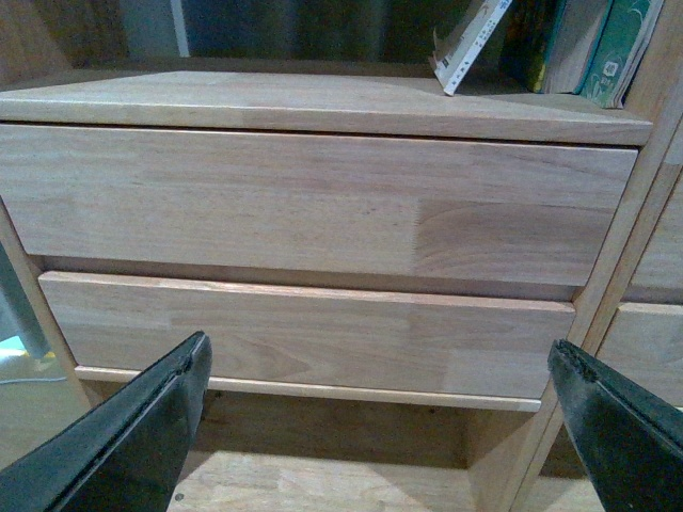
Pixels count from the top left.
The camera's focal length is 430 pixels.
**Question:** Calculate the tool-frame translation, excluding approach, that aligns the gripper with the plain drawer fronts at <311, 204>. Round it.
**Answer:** 3cm left, 7cm down

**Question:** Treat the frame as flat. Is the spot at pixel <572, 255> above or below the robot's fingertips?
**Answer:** above

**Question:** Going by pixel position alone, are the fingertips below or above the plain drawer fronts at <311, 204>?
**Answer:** below

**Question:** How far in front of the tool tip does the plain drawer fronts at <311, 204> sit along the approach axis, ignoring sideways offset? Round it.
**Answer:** roughly 27cm

